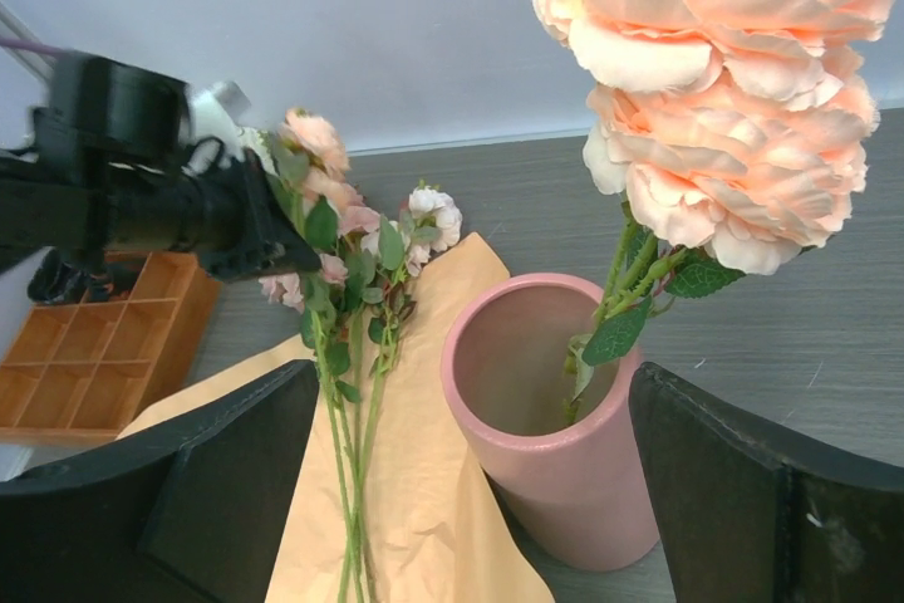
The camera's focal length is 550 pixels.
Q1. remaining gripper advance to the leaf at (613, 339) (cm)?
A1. 4.1

